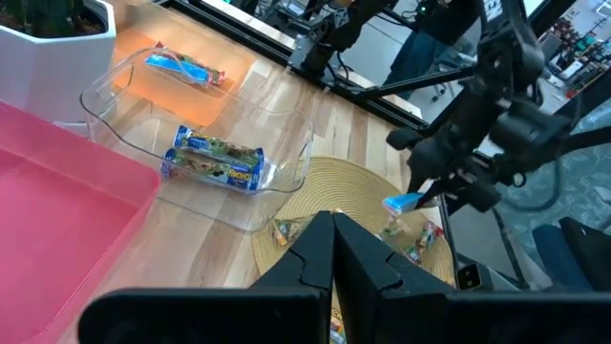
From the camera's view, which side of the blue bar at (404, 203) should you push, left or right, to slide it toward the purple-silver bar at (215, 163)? Right
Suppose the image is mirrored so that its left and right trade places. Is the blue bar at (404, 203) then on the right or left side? Left
